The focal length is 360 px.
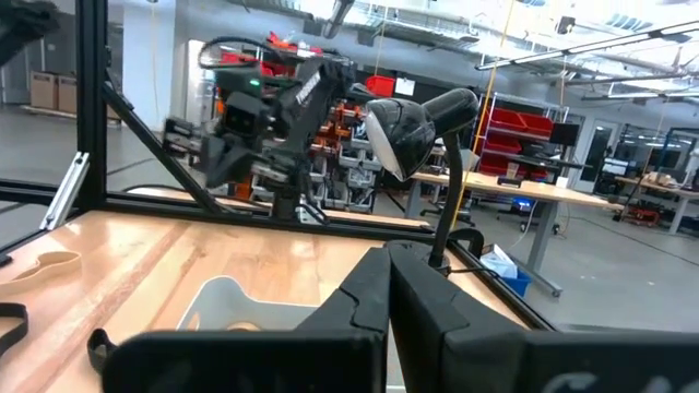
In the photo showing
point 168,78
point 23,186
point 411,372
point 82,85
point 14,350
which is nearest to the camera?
point 411,372

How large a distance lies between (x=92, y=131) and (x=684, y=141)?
6.443 meters

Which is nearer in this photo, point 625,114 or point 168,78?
point 168,78

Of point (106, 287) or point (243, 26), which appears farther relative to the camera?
point (243, 26)

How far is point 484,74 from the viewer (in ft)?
16.520

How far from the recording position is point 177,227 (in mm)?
638

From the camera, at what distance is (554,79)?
5.145 meters

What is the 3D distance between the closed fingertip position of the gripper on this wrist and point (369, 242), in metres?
0.625

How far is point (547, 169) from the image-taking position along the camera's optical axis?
364.2 cm

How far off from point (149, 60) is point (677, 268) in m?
6.757

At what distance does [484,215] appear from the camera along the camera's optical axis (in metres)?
4.118

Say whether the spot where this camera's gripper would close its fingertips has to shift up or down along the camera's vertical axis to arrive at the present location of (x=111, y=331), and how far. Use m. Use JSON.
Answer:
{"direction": "down", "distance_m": 0.117}

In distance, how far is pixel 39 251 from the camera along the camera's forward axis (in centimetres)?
47.6

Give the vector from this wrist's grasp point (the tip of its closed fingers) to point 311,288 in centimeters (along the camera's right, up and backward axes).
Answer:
(-6.7, -11.2, -39.7)

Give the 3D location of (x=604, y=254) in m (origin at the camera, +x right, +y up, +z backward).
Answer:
(2.796, -0.631, -3.873)

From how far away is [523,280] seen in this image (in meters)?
2.319

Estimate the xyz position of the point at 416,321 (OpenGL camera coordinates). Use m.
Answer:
(0.013, -0.025, -0.071)

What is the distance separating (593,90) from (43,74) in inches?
297.11

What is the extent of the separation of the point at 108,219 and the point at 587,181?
19.622 ft

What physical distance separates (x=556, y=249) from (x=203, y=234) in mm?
4000

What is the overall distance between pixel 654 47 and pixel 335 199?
192.21 inches

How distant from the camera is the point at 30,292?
1.291 feet

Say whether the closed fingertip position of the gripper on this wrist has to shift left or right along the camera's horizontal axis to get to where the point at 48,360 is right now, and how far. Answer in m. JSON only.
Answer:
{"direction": "left", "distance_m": 0.277}

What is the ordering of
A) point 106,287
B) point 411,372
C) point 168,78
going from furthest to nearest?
point 168,78
point 106,287
point 411,372

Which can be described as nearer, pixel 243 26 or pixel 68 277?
pixel 68 277

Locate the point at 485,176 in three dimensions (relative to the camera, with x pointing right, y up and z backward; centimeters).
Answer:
(108.0, 17.3, -284.7)

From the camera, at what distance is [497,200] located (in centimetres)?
405.9
